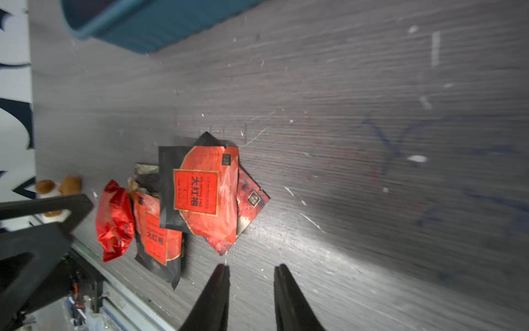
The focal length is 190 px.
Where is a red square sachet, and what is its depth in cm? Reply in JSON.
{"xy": [254, 197], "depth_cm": 16.1}
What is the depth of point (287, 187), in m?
0.15
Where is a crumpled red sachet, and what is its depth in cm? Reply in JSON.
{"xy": [115, 221], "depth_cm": 22.1}
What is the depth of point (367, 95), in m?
0.12
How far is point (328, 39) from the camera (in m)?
0.12
